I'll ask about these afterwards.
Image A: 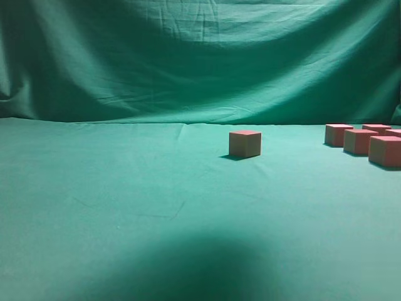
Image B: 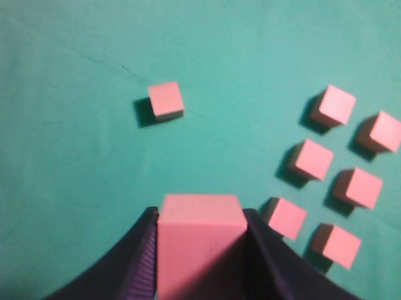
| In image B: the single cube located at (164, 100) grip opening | 3.2 cm |
